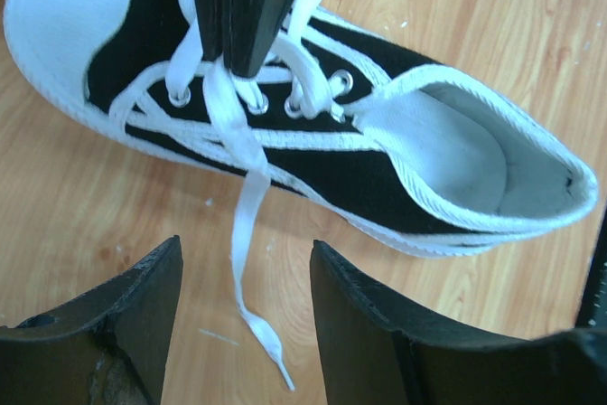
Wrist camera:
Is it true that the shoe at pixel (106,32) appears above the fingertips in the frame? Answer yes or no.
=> yes
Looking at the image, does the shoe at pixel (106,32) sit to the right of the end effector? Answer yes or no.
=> no
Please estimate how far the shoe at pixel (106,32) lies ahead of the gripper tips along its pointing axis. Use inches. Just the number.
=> 2.8
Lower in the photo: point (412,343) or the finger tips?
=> point (412,343)
